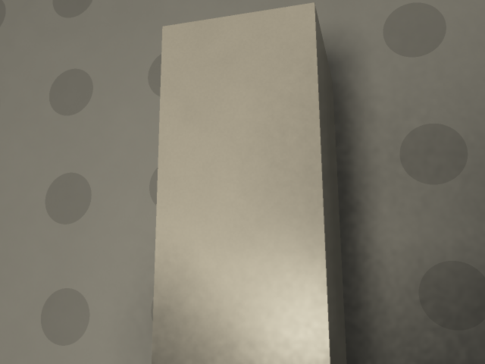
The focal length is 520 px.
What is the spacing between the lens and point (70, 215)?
25.8 cm

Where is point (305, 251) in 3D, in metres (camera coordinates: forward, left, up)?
(0.159, -0.019, -0.021)

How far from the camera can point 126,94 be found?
0.870 feet

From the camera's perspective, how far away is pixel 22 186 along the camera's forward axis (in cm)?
26.9

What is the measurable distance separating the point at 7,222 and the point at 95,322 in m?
0.073

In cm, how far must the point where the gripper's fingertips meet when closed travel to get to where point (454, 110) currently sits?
16.5

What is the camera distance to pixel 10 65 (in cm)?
28.9

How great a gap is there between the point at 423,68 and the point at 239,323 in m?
0.141

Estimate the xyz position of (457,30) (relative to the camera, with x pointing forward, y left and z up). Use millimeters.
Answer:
(229, -93, 65)

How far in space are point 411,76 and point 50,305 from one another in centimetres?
19.8

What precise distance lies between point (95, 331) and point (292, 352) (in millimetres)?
122

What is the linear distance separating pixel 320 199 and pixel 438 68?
10.5 centimetres

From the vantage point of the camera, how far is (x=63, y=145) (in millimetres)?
268

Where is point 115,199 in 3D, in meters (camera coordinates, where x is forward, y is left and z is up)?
(0.254, 0.062, -0.008)

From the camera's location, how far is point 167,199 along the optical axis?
17.4 centimetres

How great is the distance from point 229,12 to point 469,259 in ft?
0.519

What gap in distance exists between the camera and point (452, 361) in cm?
20.1

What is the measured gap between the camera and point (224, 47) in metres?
0.182

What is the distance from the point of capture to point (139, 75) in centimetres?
26.6
